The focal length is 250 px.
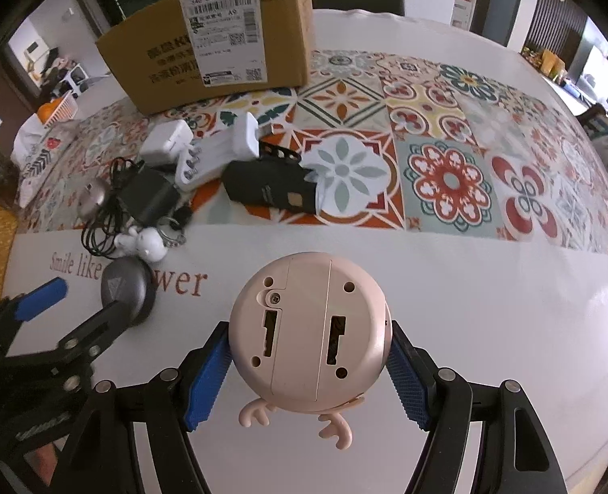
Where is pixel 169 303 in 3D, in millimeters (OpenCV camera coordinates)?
(-100, 41, 162)

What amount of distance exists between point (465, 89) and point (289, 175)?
0.282 m

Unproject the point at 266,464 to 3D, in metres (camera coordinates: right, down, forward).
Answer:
(-0.025, 0.143, 0.115)

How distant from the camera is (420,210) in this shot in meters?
0.166

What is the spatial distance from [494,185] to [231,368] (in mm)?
256

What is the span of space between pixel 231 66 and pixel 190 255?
19.9cm

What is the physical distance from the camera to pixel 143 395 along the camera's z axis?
5.8cm

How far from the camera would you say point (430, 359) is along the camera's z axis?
0.257ft

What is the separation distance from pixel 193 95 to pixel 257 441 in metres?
0.347

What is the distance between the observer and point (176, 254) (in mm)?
176

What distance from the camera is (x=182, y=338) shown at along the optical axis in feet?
0.498

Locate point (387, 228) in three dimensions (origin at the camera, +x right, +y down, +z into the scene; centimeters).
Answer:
(5.7, -1.3, 16.4)

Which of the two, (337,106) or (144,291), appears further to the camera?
(337,106)

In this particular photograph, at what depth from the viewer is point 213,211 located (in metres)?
0.185

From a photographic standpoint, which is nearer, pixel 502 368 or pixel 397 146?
pixel 502 368

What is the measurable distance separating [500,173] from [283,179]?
0.658 feet

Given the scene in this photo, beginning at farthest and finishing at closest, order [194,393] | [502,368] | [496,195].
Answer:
[496,195]
[502,368]
[194,393]

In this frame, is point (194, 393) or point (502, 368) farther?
point (502, 368)

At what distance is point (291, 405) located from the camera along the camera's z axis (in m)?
0.080

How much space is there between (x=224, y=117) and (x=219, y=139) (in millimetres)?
61

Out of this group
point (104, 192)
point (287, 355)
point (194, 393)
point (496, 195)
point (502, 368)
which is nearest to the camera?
point (194, 393)

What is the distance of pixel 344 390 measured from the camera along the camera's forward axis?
0.079 m

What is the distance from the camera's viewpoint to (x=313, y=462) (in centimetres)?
11.4
